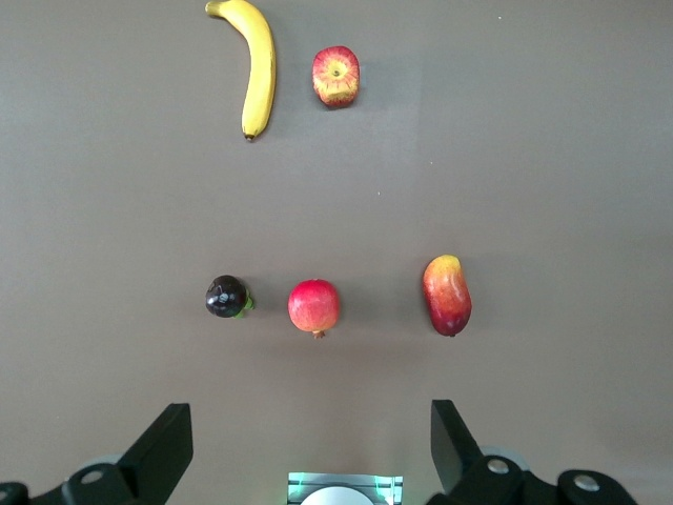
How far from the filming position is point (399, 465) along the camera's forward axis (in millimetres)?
688

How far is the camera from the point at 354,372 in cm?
66.1

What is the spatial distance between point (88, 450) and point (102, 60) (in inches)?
24.87

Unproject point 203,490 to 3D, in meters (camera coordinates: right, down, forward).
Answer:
(-0.237, 0.406, 0.702)

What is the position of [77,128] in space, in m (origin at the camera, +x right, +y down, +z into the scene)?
(-0.391, -0.191, 0.602)

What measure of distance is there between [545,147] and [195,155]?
520 mm

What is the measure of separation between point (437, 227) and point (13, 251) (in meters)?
0.663

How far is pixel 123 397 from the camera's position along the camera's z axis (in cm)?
67.4

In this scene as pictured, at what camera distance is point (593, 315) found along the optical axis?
25.16 inches

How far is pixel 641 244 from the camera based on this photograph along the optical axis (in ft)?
2.033

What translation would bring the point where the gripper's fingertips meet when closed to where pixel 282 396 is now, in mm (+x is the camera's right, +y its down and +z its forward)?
(-84, 167, 505)

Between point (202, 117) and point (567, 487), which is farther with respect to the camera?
point (202, 117)

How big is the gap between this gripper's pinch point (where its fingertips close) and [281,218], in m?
0.478

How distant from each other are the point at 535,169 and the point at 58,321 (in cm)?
78.4

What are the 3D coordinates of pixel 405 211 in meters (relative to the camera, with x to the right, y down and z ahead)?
(0.099, -0.068, 0.616)

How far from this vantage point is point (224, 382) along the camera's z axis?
66.7cm

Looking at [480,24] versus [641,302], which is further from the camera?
[641,302]

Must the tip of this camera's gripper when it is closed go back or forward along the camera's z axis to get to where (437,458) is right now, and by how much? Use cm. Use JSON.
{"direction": "back", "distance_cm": 2.4}

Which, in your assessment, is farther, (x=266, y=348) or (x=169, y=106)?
(x=266, y=348)

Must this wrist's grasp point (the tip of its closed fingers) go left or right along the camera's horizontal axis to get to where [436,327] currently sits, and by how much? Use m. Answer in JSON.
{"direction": "right", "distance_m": 0.155}

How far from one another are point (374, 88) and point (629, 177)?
1.319ft

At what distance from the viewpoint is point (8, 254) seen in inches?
24.99

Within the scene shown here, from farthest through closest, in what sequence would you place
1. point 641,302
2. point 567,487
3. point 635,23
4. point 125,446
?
point 125,446
point 641,302
point 635,23
point 567,487

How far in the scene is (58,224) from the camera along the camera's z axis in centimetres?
62.6

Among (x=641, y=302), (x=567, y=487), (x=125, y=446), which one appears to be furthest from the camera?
(x=125, y=446)

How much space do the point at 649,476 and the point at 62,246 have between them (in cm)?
103.2

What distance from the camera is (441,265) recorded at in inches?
23.43
